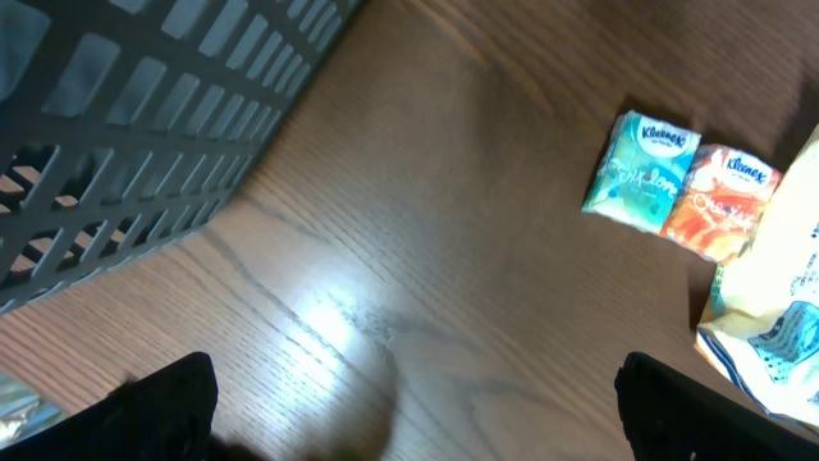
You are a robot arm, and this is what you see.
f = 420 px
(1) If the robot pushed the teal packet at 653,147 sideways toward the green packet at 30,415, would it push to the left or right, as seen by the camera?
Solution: left
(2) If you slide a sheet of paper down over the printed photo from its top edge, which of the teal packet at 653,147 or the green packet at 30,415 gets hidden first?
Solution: the teal packet
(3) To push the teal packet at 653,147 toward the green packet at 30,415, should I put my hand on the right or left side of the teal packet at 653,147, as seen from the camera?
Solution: right
